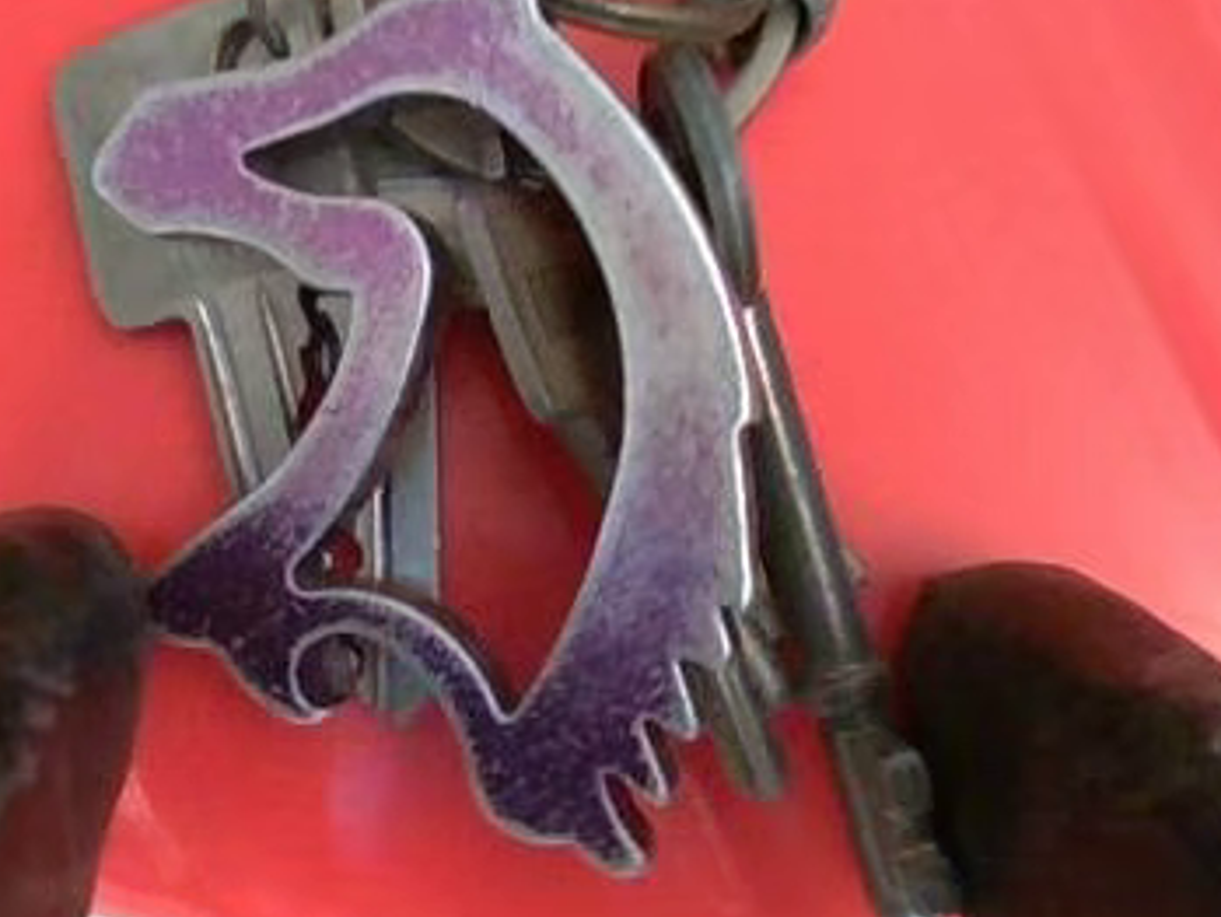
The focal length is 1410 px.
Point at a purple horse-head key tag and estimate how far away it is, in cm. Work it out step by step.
Pixel: (561, 750)
Edges: (383, 4), (495, 815)
Apparent size = √((495 − 383)² + (815 − 4)²) = 819 px
True size ≈ 5.4 cm
Distance = focal length × true size / apparent size = 1410 × 5.4 / 819 = 9.3 cm
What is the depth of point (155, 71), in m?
0.106
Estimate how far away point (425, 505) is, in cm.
9.9
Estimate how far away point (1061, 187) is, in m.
0.101
